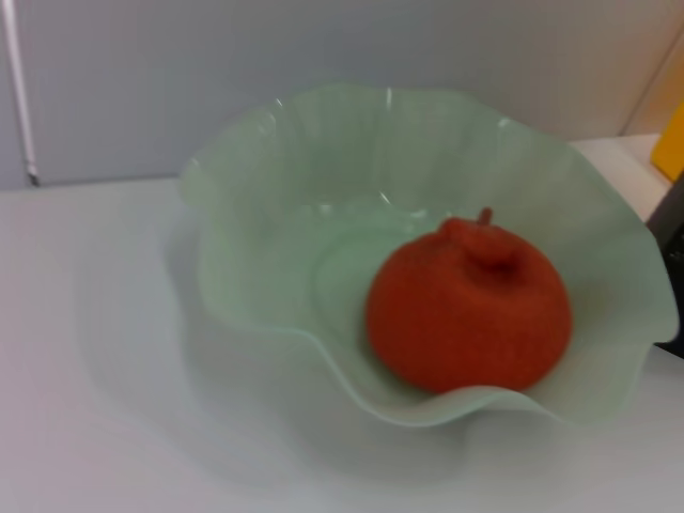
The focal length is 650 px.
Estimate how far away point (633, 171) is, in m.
0.454
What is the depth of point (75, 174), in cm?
34.5
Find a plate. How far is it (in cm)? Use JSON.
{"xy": [268, 160], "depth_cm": 33.4}
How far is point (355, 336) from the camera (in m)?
0.311
